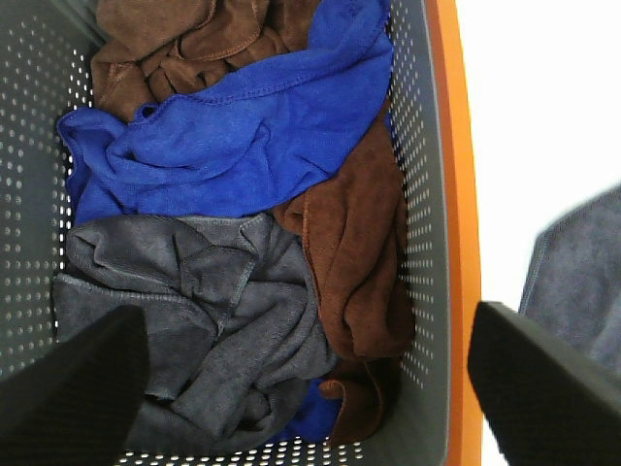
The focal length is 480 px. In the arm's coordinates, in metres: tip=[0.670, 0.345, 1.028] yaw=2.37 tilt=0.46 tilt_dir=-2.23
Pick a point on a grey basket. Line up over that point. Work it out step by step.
Grey basket: at (427, 244)
Going straight down, the gripper lands at: (319, 284)
Offset right in the image ≈ 0.065 m
Offset up in the image ≈ 0.028 m
Image right, in the arm's axes = (cos(yaw), sin(yaw)) = (cos(2.37), sin(2.37)) = (-0.717, 0.697)
Image up, in the arm's axes = (-sin(yaw), cos(yaw)) = (-0.697, -0.717)
Move = offset right × image right + offset up × image up = 0.065 × (-0.717, 0.697) + 0.028 × (-0.697, -0.717) = (-0.066, 0.025) m
Target = tip + move = (0.670, 0.345) + (-0.066, 0.025) = (0.604, 0.370) m
Length of the move = √((-0.066)² + 0.025²) = 0.071 m
Already lined up (within 0.02 m)? 0.071 ≥ 0.02, so no
